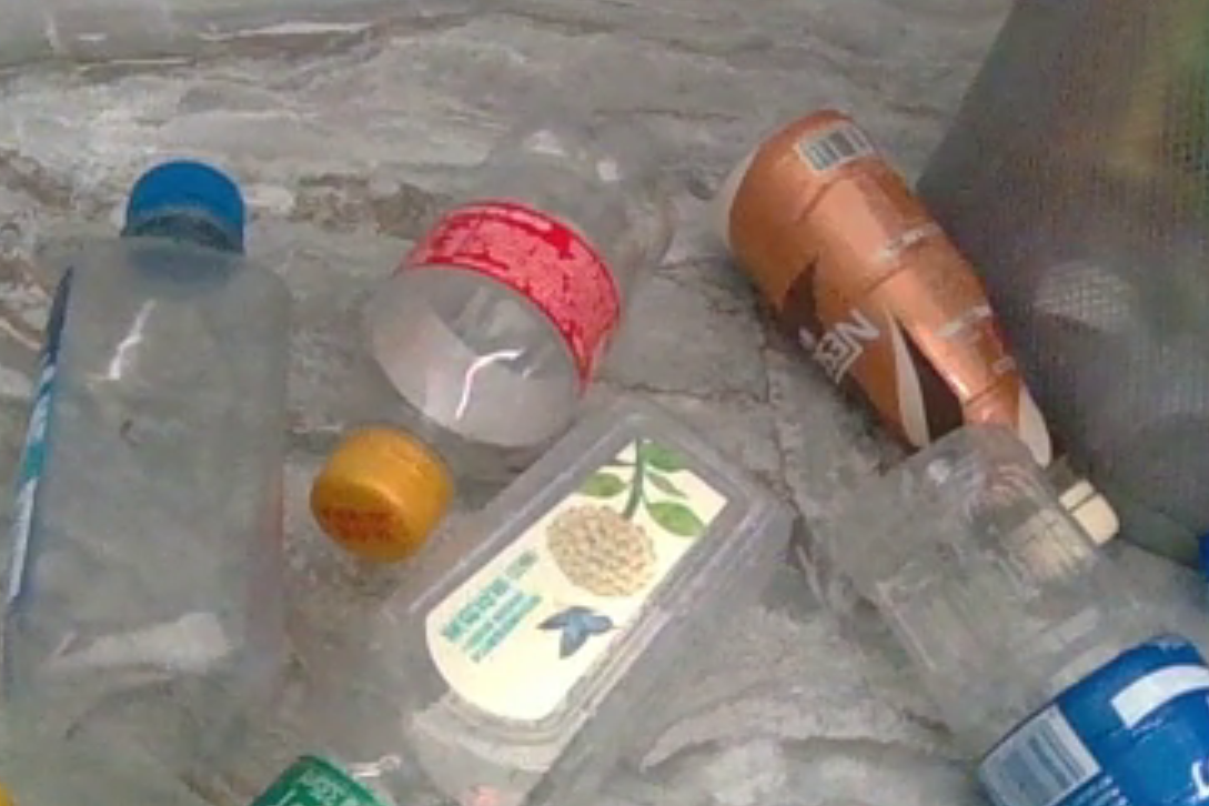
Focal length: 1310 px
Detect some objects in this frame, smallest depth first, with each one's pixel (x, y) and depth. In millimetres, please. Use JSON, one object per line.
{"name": "clear plastic bottle", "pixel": [141, 621], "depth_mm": 245}
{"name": "clear plastic bottle", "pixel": [494, 328], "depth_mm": 322}
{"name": "brown Nescafe can", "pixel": [830, 238], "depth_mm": 407}

